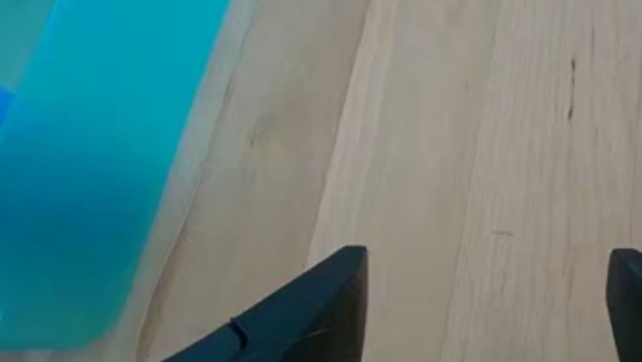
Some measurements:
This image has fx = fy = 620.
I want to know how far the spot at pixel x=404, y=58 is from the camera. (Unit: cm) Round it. 21
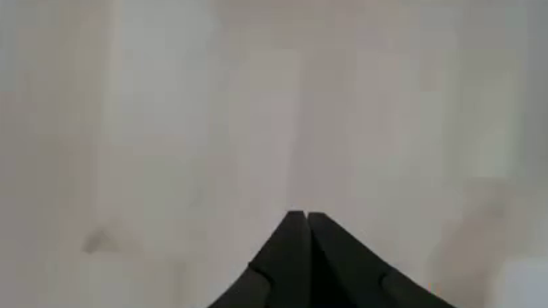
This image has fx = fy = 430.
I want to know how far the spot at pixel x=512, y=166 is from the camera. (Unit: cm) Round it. 26
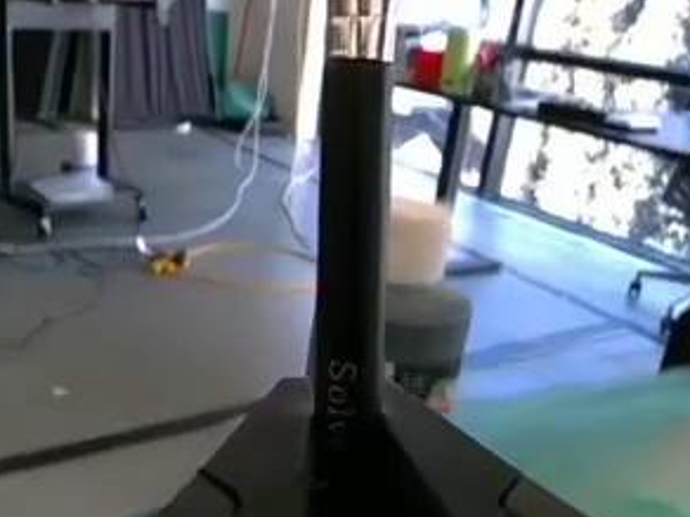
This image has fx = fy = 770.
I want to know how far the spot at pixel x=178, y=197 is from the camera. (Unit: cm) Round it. 368
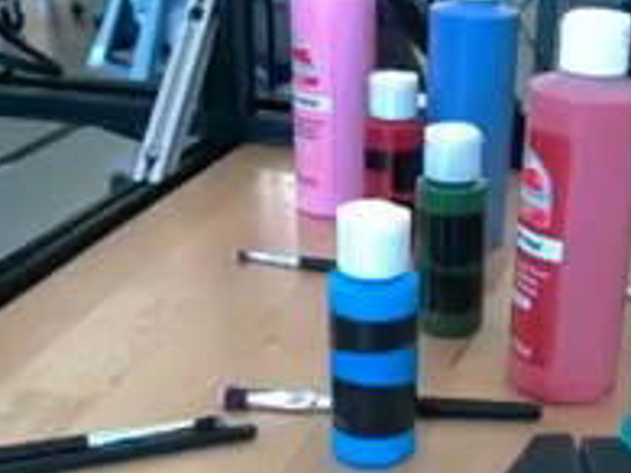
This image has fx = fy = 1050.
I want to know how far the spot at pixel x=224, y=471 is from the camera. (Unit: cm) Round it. 41
